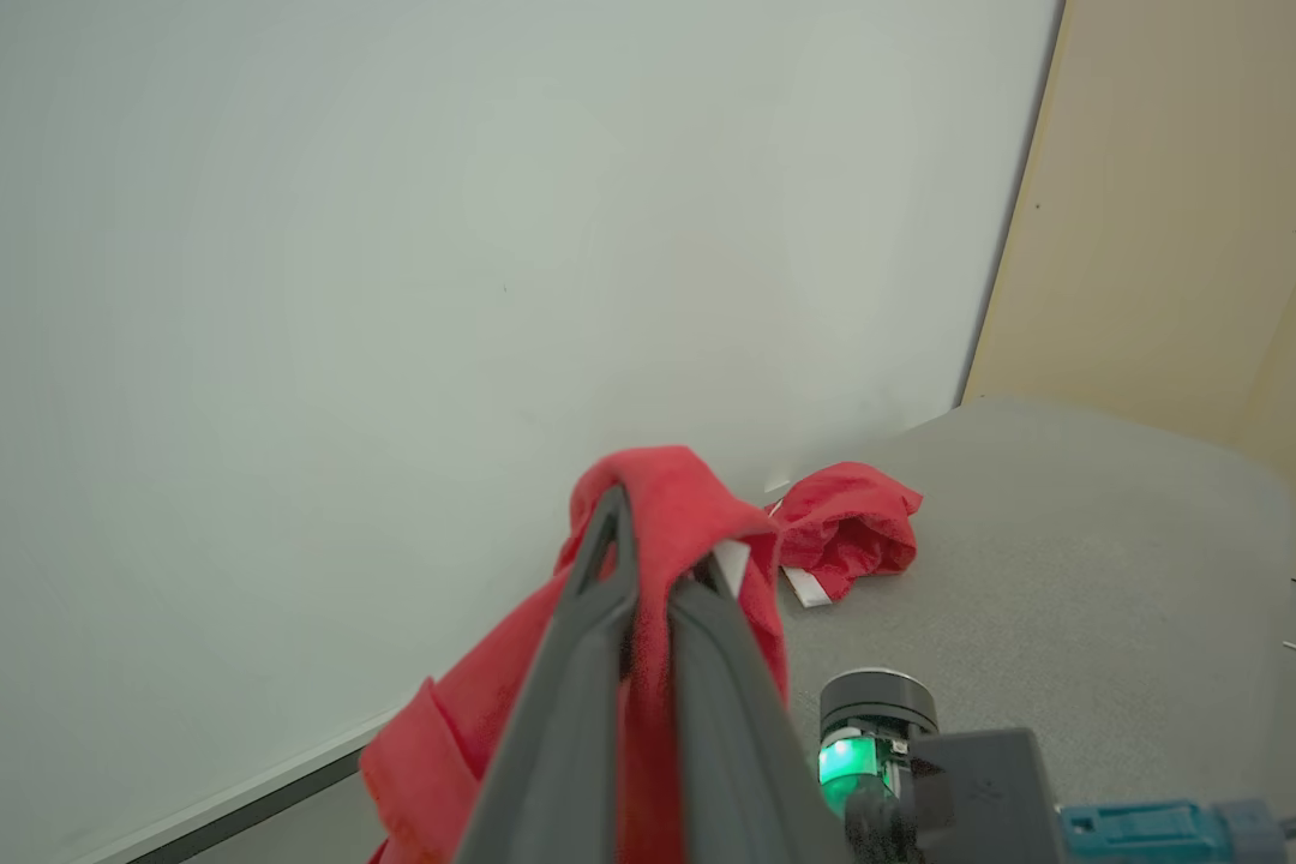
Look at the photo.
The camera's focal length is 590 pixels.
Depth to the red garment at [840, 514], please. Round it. Somewhere near 55 cm.
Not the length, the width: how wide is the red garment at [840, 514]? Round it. Close to 14 cm.
